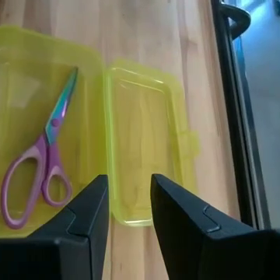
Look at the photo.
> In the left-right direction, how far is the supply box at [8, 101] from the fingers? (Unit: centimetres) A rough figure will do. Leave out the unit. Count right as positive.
-12
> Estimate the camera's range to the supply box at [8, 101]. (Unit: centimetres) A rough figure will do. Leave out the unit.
29
